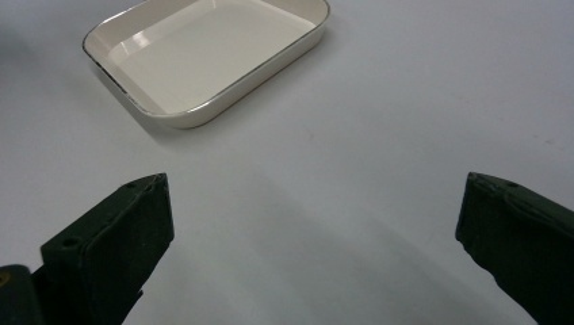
1. Out of the spot at <245, 217> and the spot at <72, 92>, which is closer in?
A: the spot at <245, 217>
B: the spot at <72, 92>
A
2. How far does the camera sit from the spot at <558, 175>?
A: 241 millimeters
B: 764 millimeters
C: 429 millimeters
D: 135 millimeters
D
3. How far would I have to move to get from the spot at <245, 217> to the spot at <446, 259> in a straight line?
A: 16 millimeters
B: 89 millimeters
C: 28 millimeters
D: 50 millimeters
B
4. From the camera's point of view, is the spot at <446, 259> more than 170 millimeters away?
A: No
B: Yes
A
